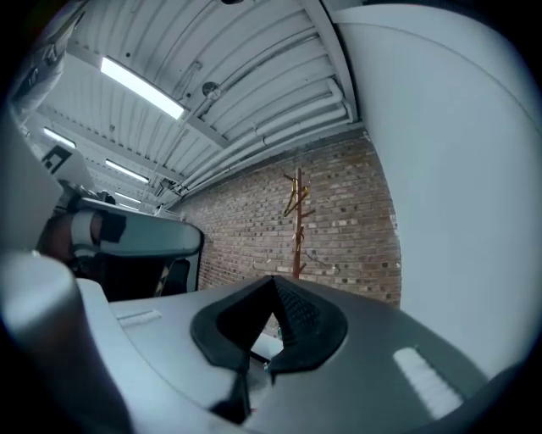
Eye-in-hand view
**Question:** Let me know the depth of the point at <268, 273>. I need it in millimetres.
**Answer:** 1182 millimetres.

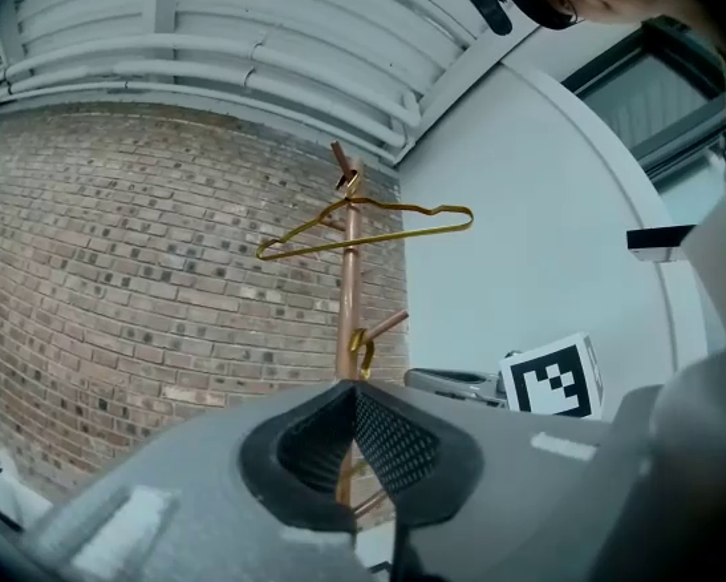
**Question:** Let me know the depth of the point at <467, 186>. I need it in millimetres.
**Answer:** 827 millimetres.

